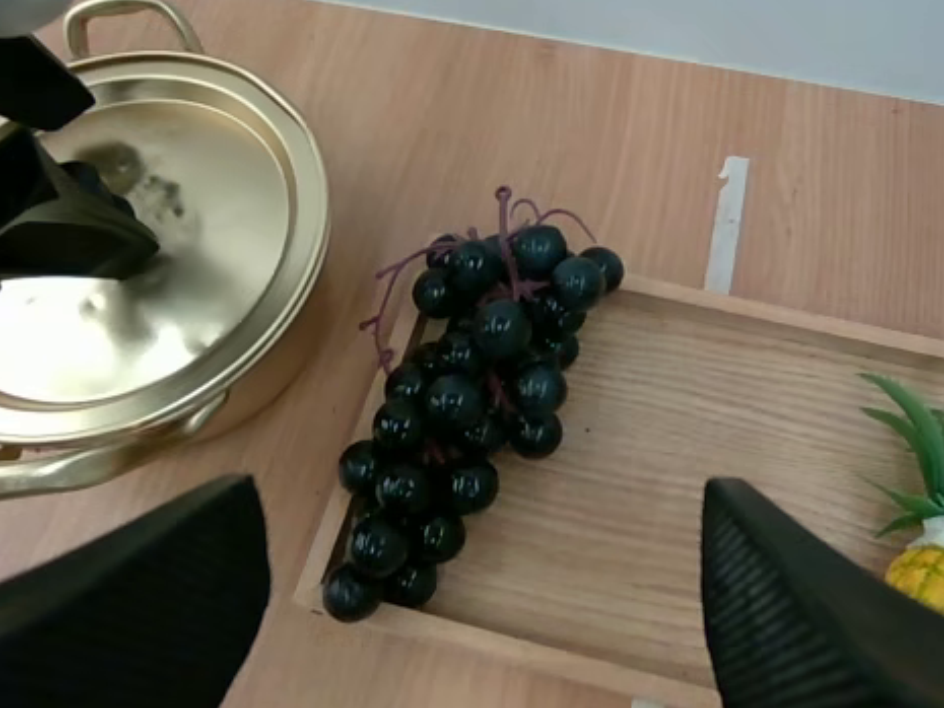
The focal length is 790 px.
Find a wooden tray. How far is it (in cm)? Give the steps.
Location: (699, 386)
Opposite edges: (614, 688), (706, 293)
Size in pixels = sqrt((706 - 614)^2 + (688 - 293)^2) = 406 px
Physical size: about 15.7 cm
Depth = focal length * physical size / size in pixels = 790 * 15.7 / 406 = 30.5 cm
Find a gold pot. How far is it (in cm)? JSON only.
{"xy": [86, 376], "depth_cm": 27.0}
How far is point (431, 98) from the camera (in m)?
0.416
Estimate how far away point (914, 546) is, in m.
0.269
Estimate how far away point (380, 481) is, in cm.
27.3
